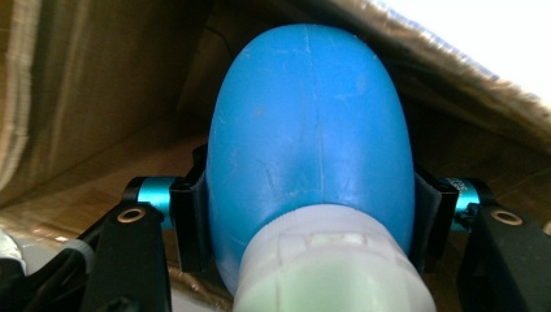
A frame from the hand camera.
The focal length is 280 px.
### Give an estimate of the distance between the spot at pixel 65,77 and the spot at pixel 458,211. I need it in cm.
12.3

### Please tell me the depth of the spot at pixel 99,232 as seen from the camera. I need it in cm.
7.3

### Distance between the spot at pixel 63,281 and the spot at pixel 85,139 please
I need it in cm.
6.3

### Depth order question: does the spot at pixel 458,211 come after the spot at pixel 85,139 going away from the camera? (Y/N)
N

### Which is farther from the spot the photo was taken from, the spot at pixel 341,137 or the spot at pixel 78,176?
spot at pixel 78,176

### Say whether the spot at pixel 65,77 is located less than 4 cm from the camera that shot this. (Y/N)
N

